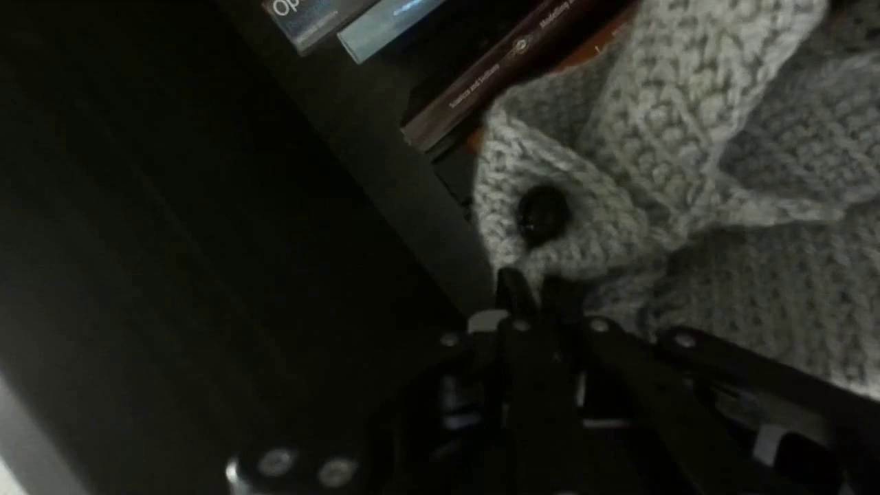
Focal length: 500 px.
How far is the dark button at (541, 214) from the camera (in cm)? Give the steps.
True size ~ 1.6 cm
Endpoints: (518, 225), (567, 202)
Size in the image = sqrt((567 - 518)**2 + (225 - 202)**2) = 54 px
Distance from the camera = focal length * true size / size in the image = 500 * 1.6 / 54 = 14.8 cm
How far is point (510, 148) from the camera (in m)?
0.150
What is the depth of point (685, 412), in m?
0.089
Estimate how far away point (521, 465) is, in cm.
7.4
